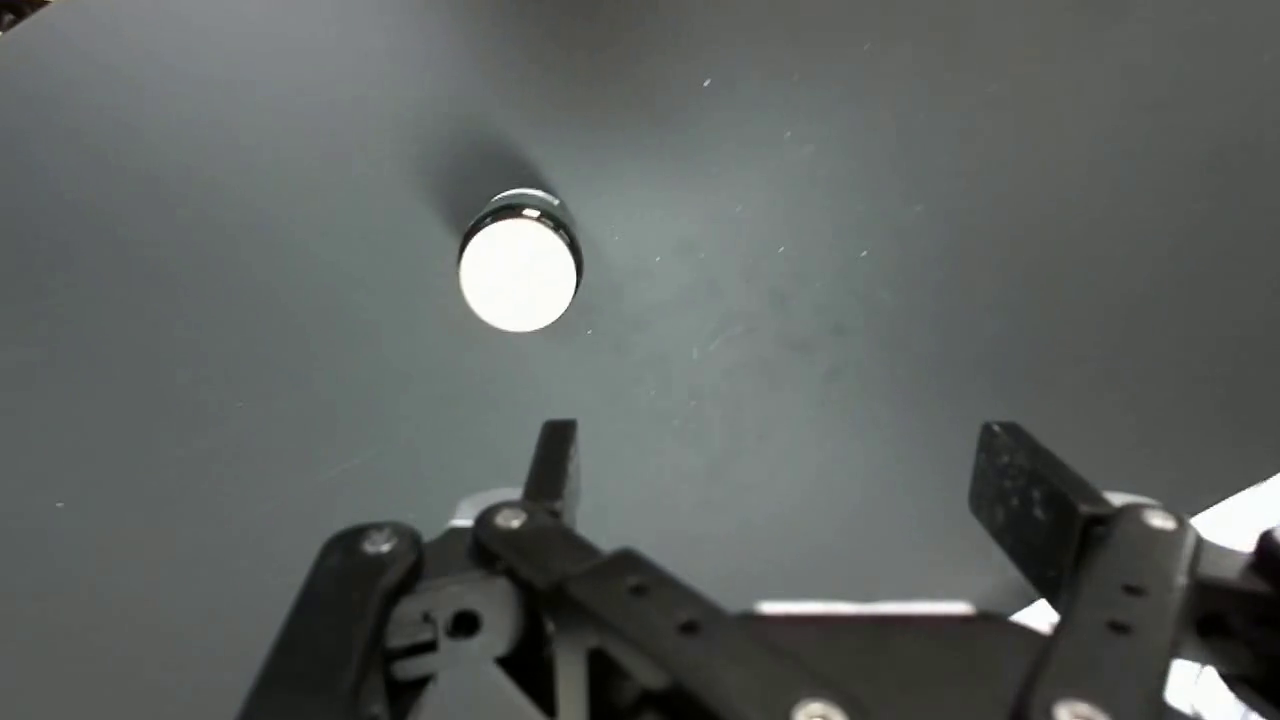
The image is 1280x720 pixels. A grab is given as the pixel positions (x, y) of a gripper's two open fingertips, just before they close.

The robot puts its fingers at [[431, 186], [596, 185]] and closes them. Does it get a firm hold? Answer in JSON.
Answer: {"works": false, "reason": "slips"}

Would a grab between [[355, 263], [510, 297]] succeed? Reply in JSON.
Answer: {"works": false, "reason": "finger_hits_object"}

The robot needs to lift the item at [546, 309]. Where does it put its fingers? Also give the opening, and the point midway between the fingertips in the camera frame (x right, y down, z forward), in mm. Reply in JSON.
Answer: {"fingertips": [[442, 245], [592, 279]], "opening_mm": 79, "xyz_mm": [-65, -52, 381]}

